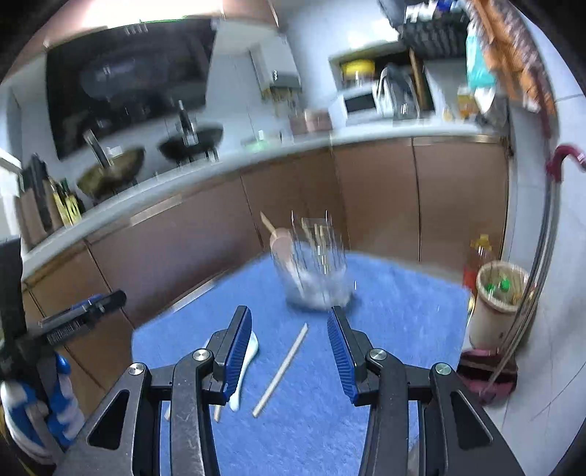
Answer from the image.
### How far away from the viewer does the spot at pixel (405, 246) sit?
107.6 cm

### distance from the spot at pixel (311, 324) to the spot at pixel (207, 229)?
47.7 cm

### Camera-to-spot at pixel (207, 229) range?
70.0 cm

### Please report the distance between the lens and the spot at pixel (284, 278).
44.3 cm

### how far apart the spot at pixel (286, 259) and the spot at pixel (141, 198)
45.4 cm

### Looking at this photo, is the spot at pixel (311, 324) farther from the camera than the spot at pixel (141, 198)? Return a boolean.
False

